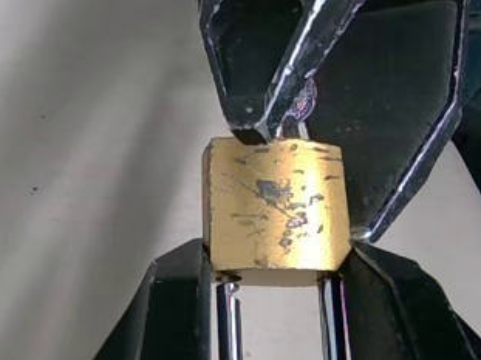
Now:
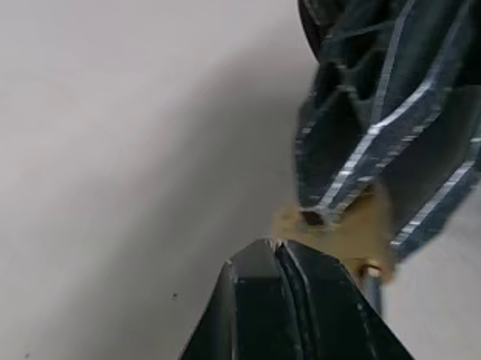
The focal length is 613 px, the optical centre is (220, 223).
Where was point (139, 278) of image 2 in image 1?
out of view
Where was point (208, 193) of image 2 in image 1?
[55, 67]
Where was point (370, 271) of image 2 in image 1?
moved
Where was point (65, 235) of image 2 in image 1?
out of view
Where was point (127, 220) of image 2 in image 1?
out of view
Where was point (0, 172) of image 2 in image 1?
out of view
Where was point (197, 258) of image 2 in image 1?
[52, 145]
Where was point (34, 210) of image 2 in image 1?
out of view
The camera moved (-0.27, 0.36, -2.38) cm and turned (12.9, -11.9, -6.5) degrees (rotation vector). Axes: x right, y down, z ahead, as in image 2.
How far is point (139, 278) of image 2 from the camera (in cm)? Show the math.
Same point in image 1: out of view, so can't triangulate
Depth by eye ≈ 21.8 cm
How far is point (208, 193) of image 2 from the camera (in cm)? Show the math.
Same point in image 1: (55, 67)
Lens distortion: small
With the camera's turn undone = (55, 67) rotated by (-12.9, 11.9, 6.5) degrees = (199, 201)
Shift in x = 199 - 208 = -9 px, too small to triangulate
Depth by eye ≈ 25.8 cm
